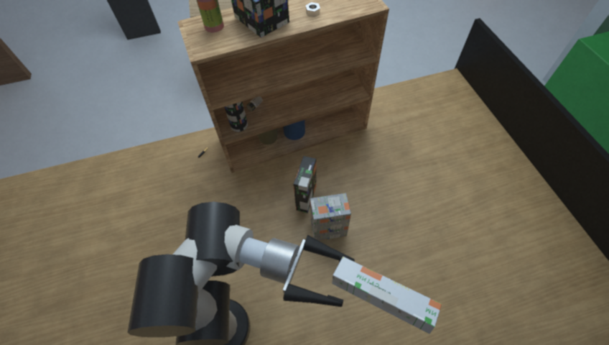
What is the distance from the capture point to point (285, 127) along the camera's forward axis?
1.213 metres

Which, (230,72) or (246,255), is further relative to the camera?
(230,72)

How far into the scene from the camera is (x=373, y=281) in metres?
0.637

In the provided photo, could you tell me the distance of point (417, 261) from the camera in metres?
1.017

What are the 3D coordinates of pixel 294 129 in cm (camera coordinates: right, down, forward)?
(-3.5, -14.5, 120.4)

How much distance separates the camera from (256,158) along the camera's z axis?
1214mm

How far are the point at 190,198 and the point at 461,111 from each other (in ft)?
3.331

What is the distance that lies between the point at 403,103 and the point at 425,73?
1.465 meters

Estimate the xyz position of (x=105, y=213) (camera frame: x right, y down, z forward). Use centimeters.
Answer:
(-63.3, 13.1, 112.7)

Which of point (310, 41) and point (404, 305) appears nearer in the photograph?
point (404, 305)

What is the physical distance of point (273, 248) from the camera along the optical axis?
66.2cm

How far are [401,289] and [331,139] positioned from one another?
715 mm

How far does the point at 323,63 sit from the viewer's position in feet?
3.327

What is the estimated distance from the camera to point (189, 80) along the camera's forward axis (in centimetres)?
265.8

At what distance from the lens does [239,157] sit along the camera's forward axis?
47.95 inches

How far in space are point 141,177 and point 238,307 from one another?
57.0 centimetres

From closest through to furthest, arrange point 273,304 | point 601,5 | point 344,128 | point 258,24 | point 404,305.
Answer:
point 404,305 < point 258,24 < point 273,304 < point 344,128 < point 601,5
